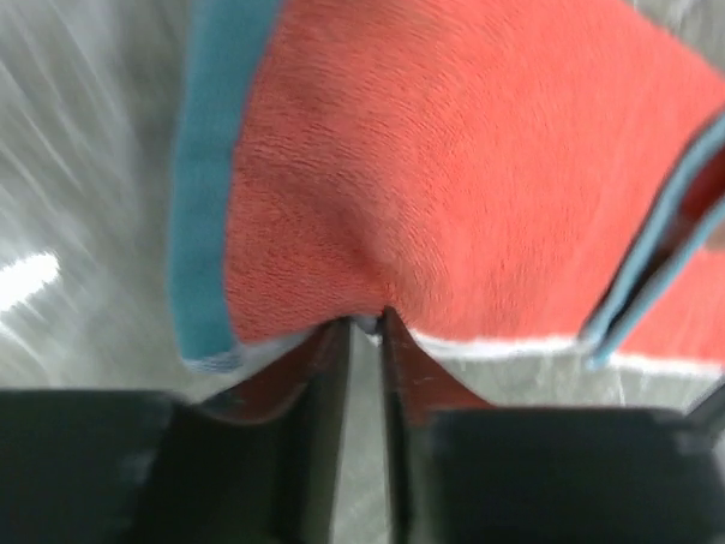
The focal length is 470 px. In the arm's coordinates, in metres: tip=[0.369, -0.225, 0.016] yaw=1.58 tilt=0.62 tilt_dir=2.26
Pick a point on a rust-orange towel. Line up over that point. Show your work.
Rust-orange towel: pixel (456, 172)
Where the gripper would land: (363, 314)
Error right in the picture ≈ 0.027 m
Error up in the picture ≈ 0.045 m
Picture right, in the arm's axes = (cos(yaw), sin(yaw)) = (cos(1.58), sin(1.58)) = (-0.009, 1.000)
Picture up, in the arm's axes = (-sin(yaw), cos(yaw)) = (-1.000, -0.009)
Move = error right × picture right + error up × picture up = 0.027 × (-0.009, 1.000) + 0.045 × (-1.000, -0.009) = (-0.045, 0.027) m
Target = tip + move = (0.369, -0.225) + (-0.045, 0.027) = (0.324, -0.198) m
Length of the move = √((-0.045)² + 0.027²) = 0.052 m
Lined up before the move (within 0.02 m)? 0.052 ≥ 0.02, so no
